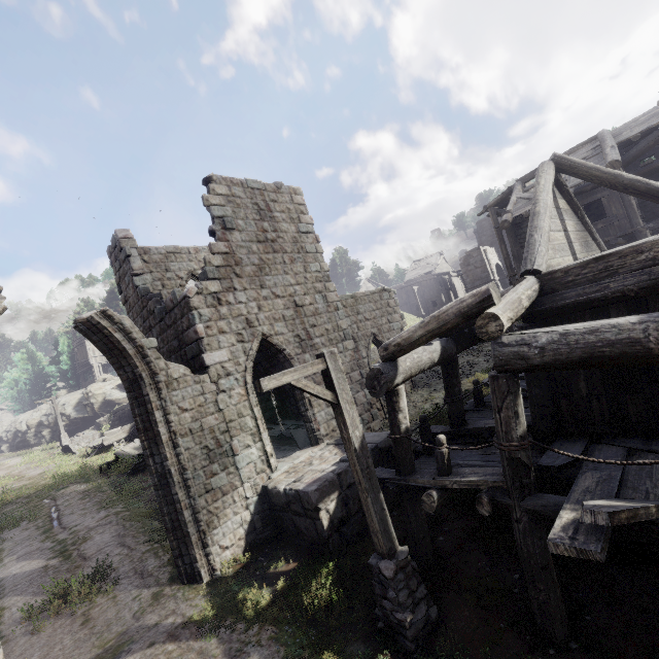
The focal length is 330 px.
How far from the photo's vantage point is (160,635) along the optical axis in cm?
643

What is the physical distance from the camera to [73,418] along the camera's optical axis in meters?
34.6

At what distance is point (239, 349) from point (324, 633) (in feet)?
22.4

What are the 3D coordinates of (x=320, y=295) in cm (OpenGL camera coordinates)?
(-34, 135, -1287)

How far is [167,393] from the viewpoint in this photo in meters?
8.09

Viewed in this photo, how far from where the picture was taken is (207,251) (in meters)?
16.4

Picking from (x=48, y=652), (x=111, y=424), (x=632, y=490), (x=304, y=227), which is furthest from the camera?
(x=111, y=424)

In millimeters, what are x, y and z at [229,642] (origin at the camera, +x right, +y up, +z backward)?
(-1802, -5609, -5914)

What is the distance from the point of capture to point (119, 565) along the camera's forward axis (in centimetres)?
912

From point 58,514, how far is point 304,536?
12.6 meters

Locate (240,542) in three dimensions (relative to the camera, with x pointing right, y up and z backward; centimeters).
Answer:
(-231, -552, -855)

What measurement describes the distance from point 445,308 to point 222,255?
24.4ft

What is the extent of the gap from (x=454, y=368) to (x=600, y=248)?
342 inches

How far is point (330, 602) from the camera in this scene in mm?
6359

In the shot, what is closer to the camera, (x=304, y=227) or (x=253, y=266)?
(x=253, y=266)

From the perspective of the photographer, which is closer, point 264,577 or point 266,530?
point 264,577

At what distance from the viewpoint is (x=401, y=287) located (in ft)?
160

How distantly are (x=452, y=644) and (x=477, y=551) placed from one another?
6.88 feet

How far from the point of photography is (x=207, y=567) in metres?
7.79

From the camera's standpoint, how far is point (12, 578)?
9.66 m

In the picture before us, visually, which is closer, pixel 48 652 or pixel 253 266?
pixel 48 652

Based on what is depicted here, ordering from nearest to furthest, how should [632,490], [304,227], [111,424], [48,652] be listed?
[632,490] → [48,652] → [304,227] → [111,424]

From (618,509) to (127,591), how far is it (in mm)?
10152
